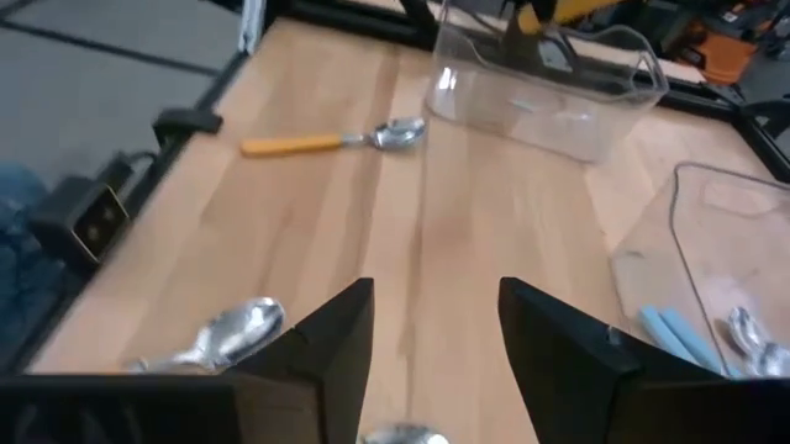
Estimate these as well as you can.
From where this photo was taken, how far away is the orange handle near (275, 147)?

38.4 cm from the camera.

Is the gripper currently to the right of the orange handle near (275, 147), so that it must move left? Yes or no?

yes

